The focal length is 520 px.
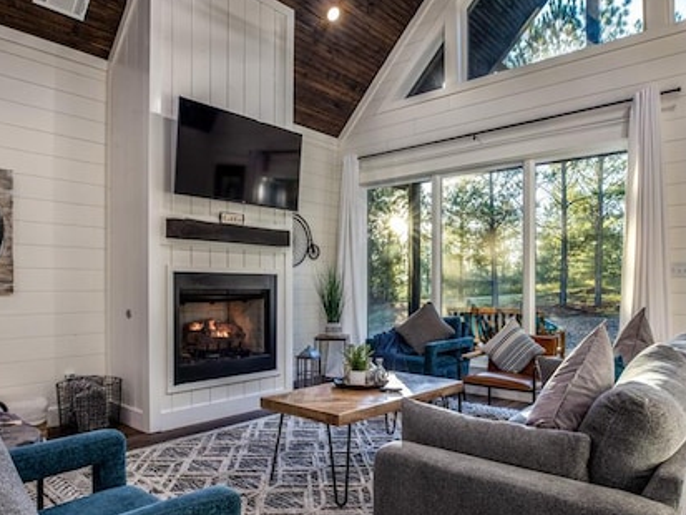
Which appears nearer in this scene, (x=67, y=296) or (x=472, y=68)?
(x=67, y=296)

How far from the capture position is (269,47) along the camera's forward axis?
16.1ft

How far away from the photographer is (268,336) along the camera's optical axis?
475cm

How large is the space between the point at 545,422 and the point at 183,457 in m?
2.52

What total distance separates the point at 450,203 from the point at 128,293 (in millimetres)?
3362

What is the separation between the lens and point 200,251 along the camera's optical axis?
4.30 metres

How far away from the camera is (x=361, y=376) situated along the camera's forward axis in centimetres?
324

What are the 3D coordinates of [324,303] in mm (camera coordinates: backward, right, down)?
(-6137, -214, 556)

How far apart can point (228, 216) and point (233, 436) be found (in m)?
1.81

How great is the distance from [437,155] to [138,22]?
303cm

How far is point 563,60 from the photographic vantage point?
4.74 m

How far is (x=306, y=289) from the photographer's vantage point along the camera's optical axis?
19.9 feet

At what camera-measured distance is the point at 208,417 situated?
4246 millimetres

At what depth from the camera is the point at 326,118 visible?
6199 mm

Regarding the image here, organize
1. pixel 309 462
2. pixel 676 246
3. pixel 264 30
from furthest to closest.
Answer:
1. pixel 264 30
2. pixel 676 246
3. pixel 309 462

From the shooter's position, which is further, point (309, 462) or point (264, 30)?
point (264, 30)

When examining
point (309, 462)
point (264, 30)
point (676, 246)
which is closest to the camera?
point (309, 462)

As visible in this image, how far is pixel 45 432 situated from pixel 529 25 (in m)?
5.35

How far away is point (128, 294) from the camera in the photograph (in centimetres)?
419

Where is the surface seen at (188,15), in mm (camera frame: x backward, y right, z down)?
(-4266, -1224, -1909)

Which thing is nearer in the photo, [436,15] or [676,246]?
[676,246]

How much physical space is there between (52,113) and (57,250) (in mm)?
1078

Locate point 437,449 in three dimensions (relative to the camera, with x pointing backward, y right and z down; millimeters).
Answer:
(-1639, 309, 627)
